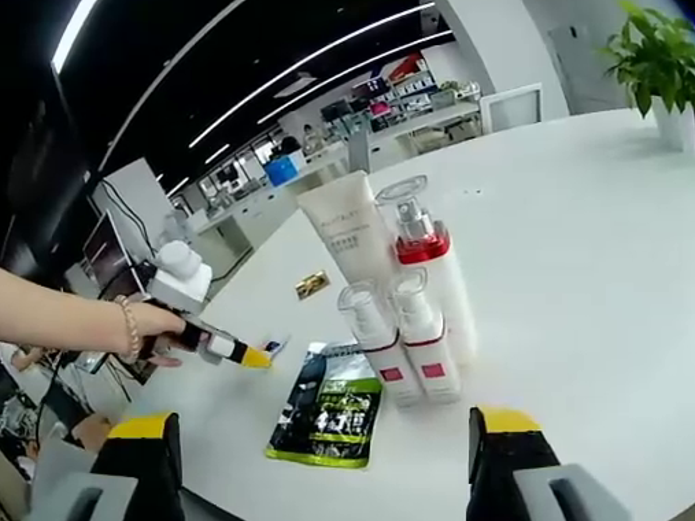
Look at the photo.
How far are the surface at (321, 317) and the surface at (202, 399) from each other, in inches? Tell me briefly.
The surface at (321, 317) and the surface at (202, 399) are 9 inches apart.

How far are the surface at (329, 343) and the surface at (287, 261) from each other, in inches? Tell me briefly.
The surface at (329, 343) and the surface at (287, 261) are 15 inches apart.

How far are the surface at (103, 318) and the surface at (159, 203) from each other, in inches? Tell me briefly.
The surface at (103, 318) and the surface at (159, 203) are 174 inches apart.

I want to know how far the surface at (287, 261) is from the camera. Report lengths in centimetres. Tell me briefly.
From the lens, the surface at (287, 261) is about 71 centimetres away.

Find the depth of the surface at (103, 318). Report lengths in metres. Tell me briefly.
The surface at (103, 318) is at a depth of 0.21 metres.

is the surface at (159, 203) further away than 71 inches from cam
Yes.

